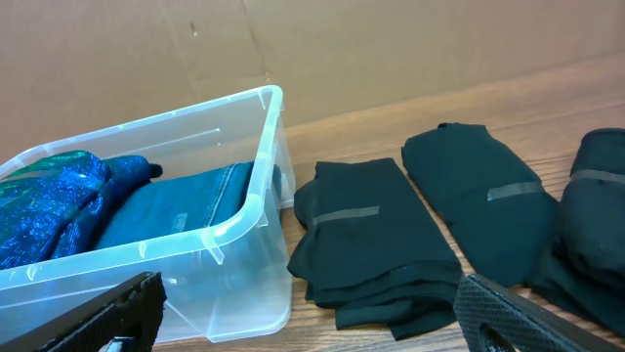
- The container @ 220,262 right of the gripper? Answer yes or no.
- no
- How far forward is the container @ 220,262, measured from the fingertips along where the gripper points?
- approx. 9.1 centimetres
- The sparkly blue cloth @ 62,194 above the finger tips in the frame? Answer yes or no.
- yes
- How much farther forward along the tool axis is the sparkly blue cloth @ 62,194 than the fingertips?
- approx. 20.8 centimetres
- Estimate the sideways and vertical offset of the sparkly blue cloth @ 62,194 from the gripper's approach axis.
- left: 25.3 centimetres; down: 7.9 centimetres
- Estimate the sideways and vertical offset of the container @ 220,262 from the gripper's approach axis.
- left: 5.9 centimetres; down: 6.6 centimetres
